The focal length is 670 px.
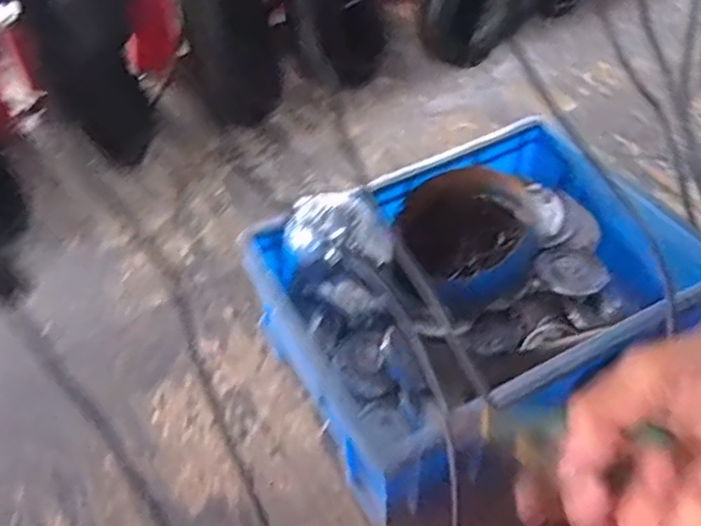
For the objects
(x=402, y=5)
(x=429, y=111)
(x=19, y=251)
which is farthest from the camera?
(x=429, y=111)

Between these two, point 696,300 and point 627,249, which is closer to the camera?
point 696,300

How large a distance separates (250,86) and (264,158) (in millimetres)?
527

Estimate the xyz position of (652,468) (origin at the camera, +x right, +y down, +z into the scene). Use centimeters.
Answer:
(13.8, 9.4, 30.8)

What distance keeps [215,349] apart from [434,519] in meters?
0.310

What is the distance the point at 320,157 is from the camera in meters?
0.994

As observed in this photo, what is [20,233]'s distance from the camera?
2.791ft

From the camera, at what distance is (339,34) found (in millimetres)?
495

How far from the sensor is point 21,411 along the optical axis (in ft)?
2.342

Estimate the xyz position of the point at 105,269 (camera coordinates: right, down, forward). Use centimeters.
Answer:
(-31.8, 0.8, 86.2)

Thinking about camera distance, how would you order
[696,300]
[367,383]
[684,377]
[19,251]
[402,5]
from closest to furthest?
1. [684,377]
2. [402,5]
3. [696,300]
4. [367,383]
5. [19,251]

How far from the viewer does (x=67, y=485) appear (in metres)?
0.663

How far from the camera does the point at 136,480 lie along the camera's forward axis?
0.656 m

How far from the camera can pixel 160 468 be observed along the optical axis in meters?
0.667

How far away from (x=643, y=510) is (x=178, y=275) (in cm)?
65.1

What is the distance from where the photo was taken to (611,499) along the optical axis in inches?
12.54

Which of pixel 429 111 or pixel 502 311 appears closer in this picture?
pixel 502 311

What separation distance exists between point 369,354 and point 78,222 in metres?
0.455

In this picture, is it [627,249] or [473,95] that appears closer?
[627,249]

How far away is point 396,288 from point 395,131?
15.95 inches

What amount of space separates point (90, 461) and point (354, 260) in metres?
0.338

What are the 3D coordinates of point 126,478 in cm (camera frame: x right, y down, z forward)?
(-21.9, 21.2, 65.4)

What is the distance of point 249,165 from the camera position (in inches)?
38.87
